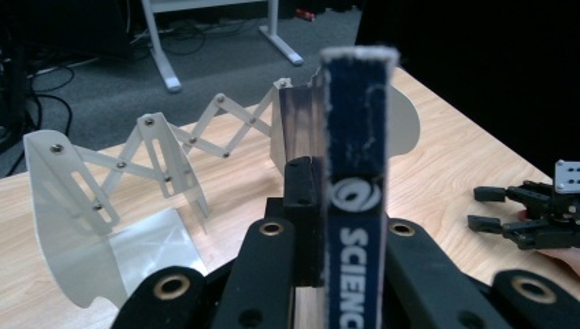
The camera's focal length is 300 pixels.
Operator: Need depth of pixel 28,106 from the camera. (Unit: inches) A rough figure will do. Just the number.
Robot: 53
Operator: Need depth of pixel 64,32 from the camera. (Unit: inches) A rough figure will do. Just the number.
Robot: 58
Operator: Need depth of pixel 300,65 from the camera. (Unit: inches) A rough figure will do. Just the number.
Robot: 73
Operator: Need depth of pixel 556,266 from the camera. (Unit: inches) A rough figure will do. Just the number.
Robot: 16
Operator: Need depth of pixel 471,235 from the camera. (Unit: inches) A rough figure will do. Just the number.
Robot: 16
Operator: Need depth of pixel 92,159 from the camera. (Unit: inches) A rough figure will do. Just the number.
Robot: 11
